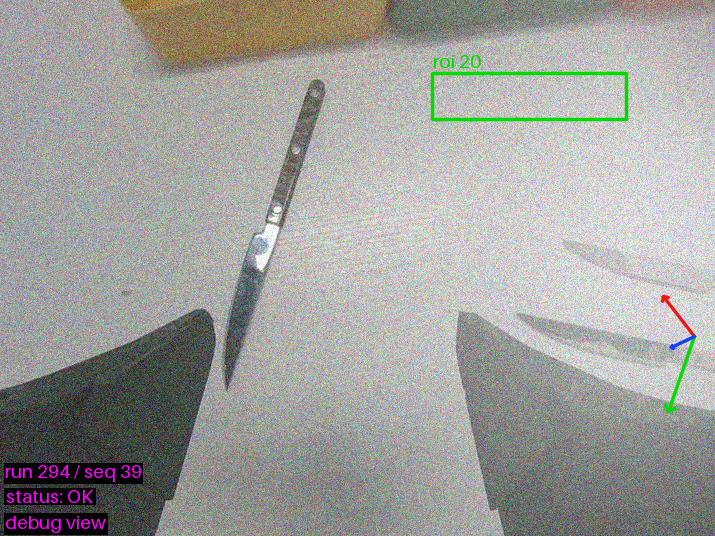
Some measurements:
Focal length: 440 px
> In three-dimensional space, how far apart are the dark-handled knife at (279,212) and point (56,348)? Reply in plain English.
The distance is about 18.7 cm.
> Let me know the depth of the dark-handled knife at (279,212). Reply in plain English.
About 31.9 cm.
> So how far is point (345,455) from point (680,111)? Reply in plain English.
Best guess: 36.5 cm.
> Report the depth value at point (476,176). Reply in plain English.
About 33.0 cm.
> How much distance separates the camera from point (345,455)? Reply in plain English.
I'd say 30.5 cm.
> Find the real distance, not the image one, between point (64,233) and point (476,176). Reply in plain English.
Somewhere around 30.9 cm.
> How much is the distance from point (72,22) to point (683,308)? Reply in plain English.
It comes to 51.4 cm.
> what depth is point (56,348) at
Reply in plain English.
The camera is 31.0 cm from point (56,348).
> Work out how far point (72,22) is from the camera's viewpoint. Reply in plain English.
Estimated at 34.0 cm.
